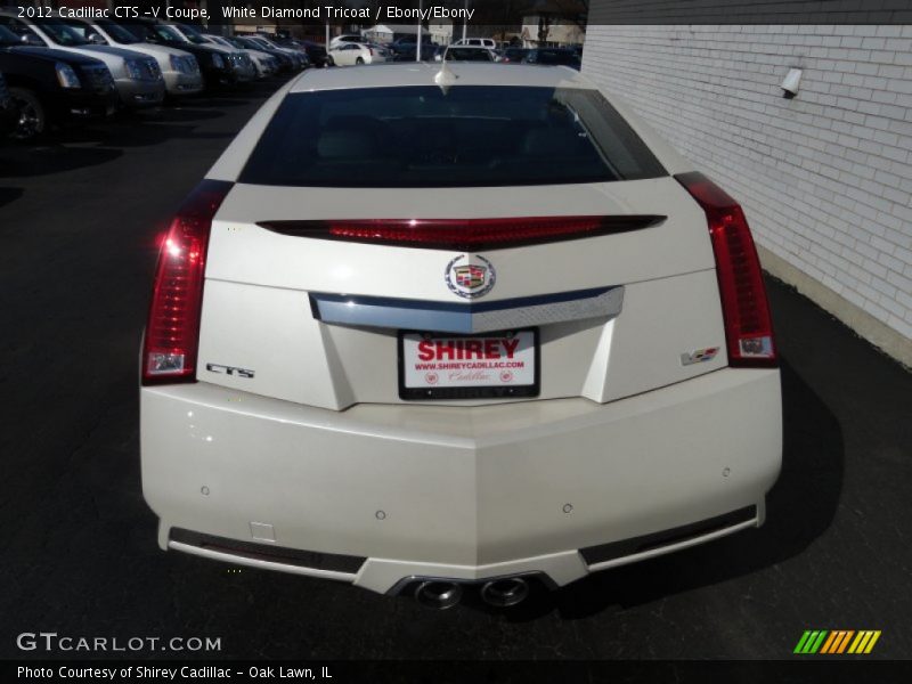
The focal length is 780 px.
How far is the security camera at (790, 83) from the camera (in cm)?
633.6
